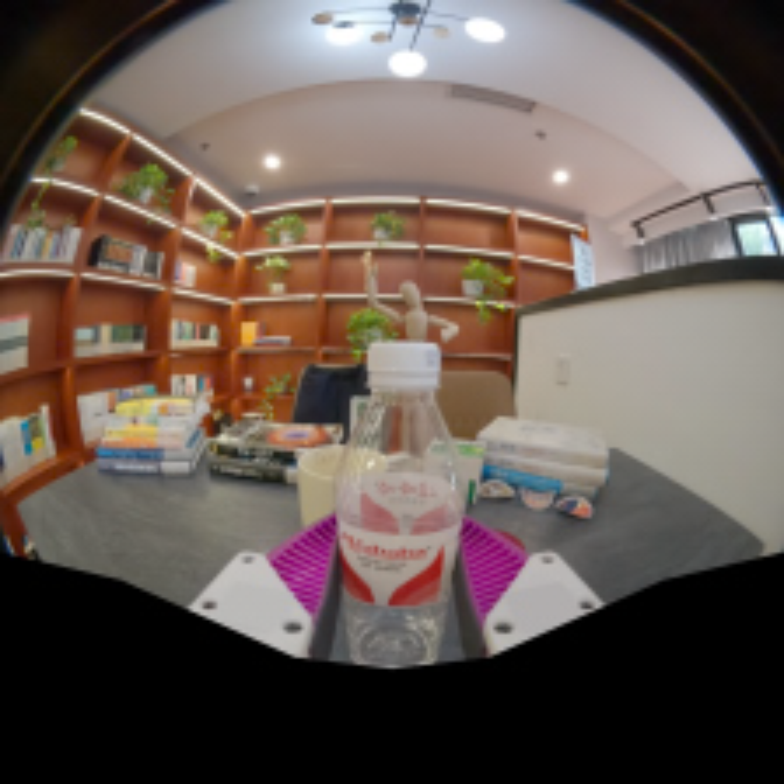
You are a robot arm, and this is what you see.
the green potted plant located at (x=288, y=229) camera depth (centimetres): 220.0
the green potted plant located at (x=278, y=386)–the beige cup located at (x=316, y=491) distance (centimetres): 233.4
